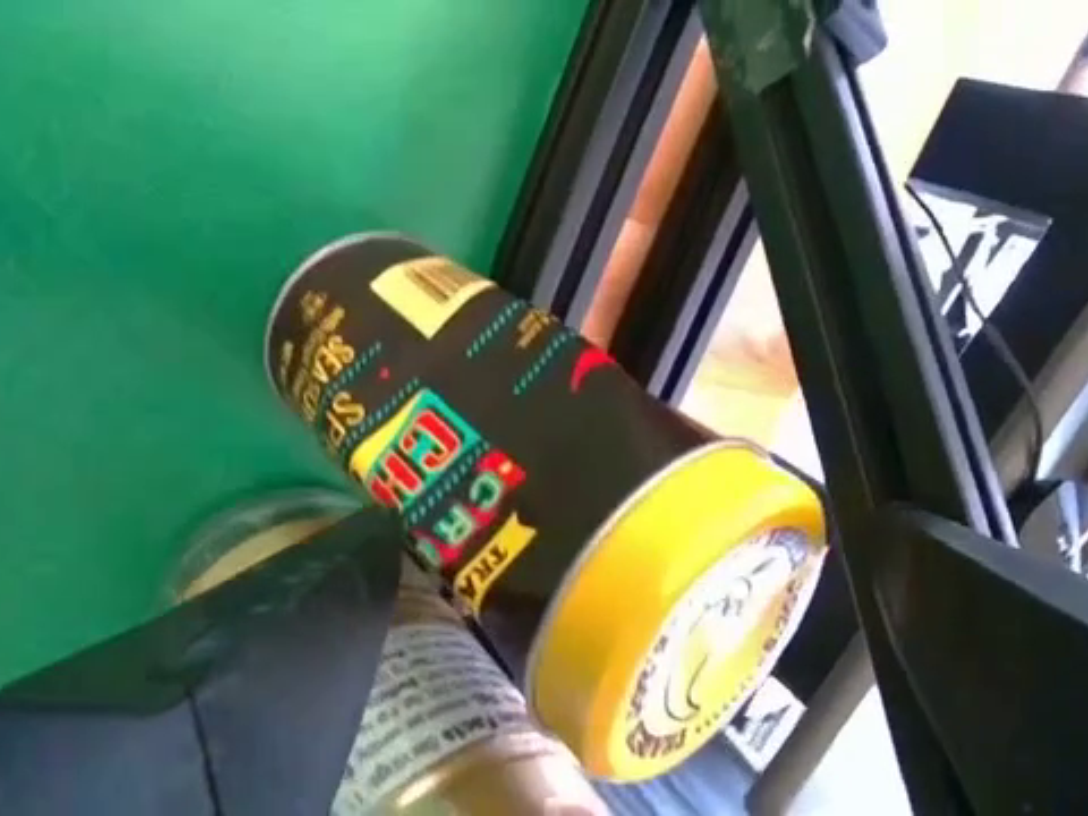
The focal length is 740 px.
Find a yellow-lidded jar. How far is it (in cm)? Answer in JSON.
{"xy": [533, 490], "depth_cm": 10.5}
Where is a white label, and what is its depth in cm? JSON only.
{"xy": [449, 708], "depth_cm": 13.5}
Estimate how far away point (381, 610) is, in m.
0.10
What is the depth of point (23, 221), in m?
0.12
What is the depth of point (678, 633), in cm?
10.0
